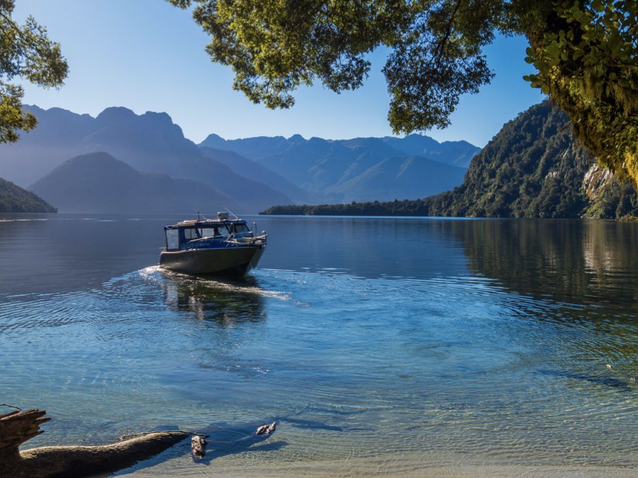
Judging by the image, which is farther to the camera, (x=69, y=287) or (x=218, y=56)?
(x=69, y=287)

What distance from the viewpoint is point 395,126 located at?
1397 centimetres

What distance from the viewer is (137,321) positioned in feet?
64.2

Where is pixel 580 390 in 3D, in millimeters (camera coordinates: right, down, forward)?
(6037, 3509, 11443)

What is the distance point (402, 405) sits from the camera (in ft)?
33.7

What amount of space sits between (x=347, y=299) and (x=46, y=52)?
680 inches

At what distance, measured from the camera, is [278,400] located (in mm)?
10502

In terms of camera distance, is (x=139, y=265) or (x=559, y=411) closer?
(x=559, y=411)

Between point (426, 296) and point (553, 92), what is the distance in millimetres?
18907

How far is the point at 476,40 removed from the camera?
13640 mm

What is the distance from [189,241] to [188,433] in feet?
94.9

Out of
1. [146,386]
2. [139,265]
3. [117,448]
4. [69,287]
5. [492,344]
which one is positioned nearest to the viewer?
[117,448]

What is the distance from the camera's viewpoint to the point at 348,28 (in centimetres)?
1282

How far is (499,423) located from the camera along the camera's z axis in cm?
935

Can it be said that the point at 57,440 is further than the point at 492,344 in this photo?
No

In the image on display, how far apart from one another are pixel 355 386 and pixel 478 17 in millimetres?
9797

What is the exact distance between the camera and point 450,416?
967 cm

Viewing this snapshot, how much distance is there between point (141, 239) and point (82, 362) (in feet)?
223

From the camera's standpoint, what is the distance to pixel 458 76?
46.7 ft

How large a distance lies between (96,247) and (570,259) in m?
54.4

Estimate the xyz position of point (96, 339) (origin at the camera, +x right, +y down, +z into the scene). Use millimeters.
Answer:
(-7783, 3512, 16111)

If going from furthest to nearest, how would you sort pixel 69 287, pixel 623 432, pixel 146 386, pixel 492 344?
pixel 69 287
pixel 492 344
pixel 146 386
pixel 623 432

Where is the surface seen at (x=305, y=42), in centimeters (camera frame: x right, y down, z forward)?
(-39, -531, 1282)
